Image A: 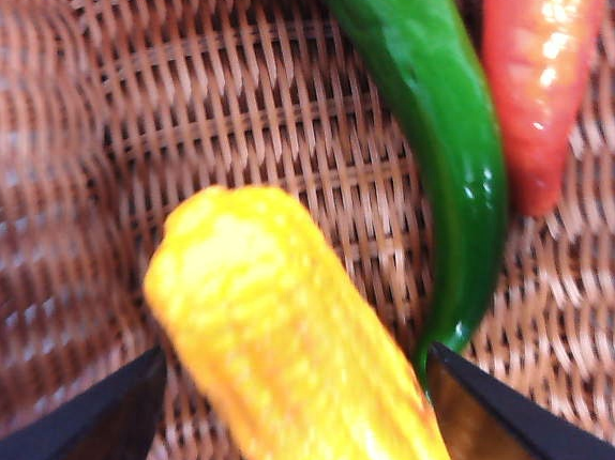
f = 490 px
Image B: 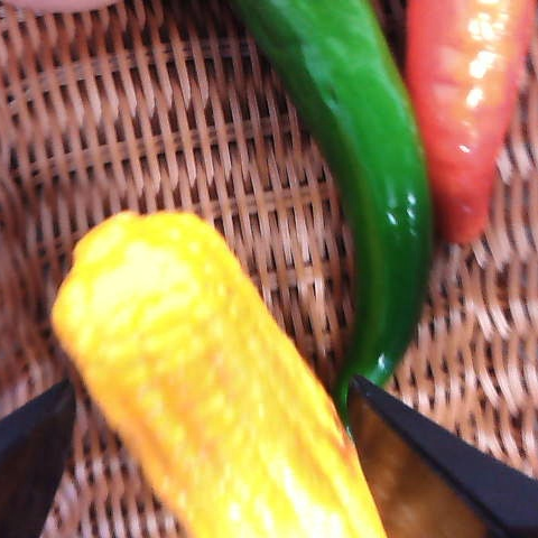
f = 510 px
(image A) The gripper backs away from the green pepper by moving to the left.
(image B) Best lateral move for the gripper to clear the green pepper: left.
